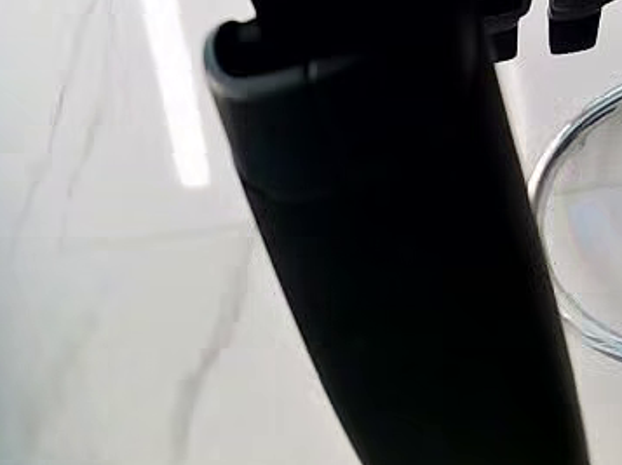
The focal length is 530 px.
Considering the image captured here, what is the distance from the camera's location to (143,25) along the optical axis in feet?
1.781

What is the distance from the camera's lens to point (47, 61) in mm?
661

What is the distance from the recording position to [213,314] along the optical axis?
52.8 cm

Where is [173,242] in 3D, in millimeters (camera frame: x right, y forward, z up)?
(-141, 554, -10)

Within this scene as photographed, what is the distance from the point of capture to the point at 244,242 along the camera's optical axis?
48.9 centimetres

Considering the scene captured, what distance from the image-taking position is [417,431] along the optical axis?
0.064 metres

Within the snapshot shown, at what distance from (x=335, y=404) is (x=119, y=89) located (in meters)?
0.585

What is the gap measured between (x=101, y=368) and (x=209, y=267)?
0.255 metres

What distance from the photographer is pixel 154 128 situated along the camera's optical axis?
1.818ft

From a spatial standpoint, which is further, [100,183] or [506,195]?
[100,183]

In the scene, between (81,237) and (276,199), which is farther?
(81,237)

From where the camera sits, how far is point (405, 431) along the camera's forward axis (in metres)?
0.065

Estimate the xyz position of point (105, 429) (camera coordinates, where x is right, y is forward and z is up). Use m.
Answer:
(-0.256, 0.687, -0.246)

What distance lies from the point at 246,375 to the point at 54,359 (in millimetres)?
375

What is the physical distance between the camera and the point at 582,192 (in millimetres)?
294

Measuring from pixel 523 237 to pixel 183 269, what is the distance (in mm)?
517

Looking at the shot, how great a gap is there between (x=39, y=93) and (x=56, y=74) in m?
0.052

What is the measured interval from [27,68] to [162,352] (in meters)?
0.413

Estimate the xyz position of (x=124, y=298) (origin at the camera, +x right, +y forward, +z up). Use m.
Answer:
(-0.214, 0.625, -0.076)

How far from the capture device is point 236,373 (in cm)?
51.8

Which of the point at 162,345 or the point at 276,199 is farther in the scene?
the point at 162,345
